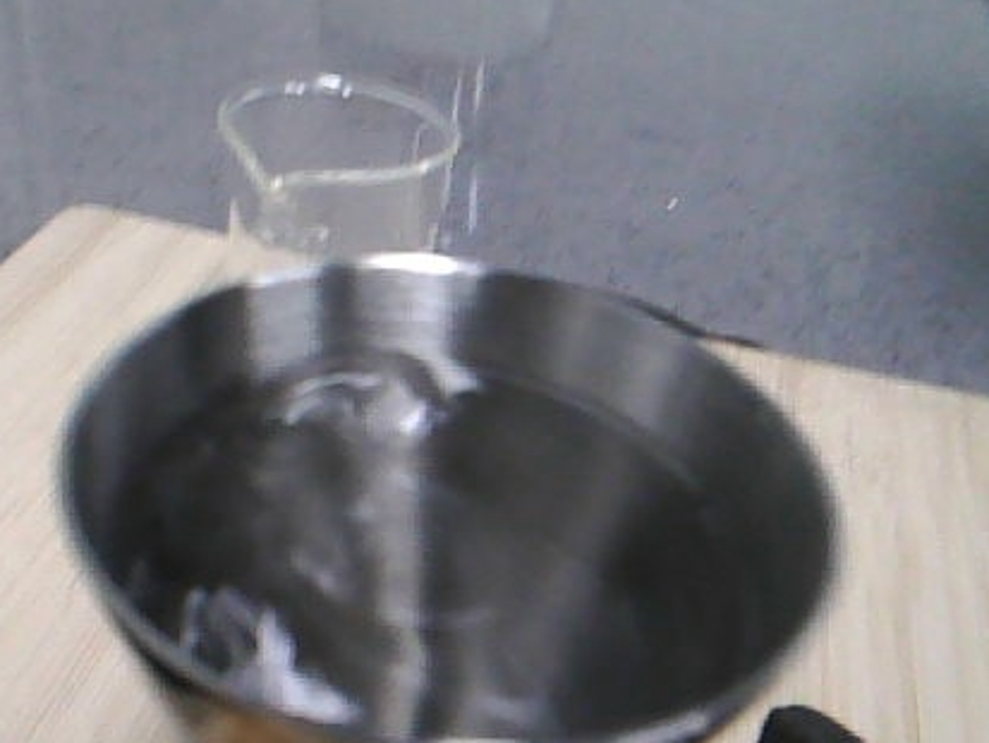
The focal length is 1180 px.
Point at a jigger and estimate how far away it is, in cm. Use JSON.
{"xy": [449, 542], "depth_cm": 12.0}
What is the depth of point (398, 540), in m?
0.12
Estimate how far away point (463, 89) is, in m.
0.47
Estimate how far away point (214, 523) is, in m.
0.11
